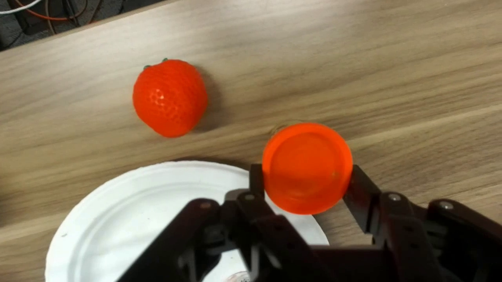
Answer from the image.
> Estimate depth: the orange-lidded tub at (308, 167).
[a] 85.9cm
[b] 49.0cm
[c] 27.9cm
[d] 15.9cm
[d]
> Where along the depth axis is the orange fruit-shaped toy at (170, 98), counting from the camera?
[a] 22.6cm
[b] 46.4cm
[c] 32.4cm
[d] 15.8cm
[d]
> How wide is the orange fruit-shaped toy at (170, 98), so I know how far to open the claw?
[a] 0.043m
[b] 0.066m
[a]
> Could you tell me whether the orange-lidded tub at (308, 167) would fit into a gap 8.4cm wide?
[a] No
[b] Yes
[b]
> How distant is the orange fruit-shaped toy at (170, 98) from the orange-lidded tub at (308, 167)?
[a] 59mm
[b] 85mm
[b]
